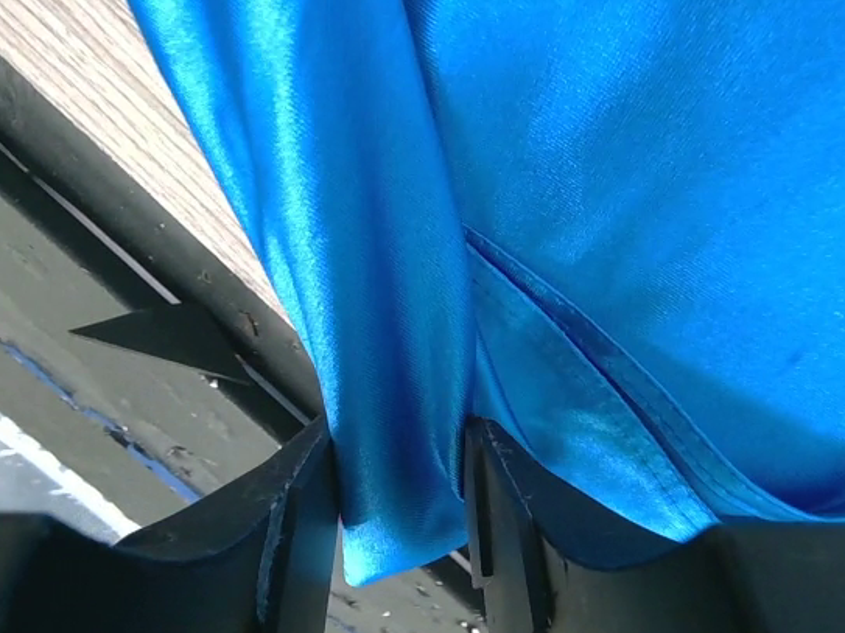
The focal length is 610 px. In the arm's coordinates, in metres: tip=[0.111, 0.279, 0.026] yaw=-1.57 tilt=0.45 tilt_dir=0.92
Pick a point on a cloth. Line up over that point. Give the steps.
Cloth: pixel (603, 220)
Going straight down, the gripper lands at: (404, 433)
Gap right in the picture ≈ 0.036 m
Gap up in the picture ≈ 0.056 m
Picture right, in the arm's axes = (cos(yaw), sin(yaw)) = (cos(-1.57), sin(-1.57)) = (0.001, -1.000)
Picture up, in the arm's axes = (-sin(yaw), cos(yaw)) = (1.000, 0.001)
Move = gap right × picture right + gap up × picture up = 0.036 × (0.001, -1.000) + 0.056 × (1.000, 0.001) = (0.056, -0.036) m
Target = tip + move = (0.111, 0.279) + (0.056, -0.036) = (0.167, 0.243) m
Distance to move = √(0.056² + (-0.036)²) = 0.067 m
Lined up already (within 0.02 m)? 0.067 ≥ 0.02, so no
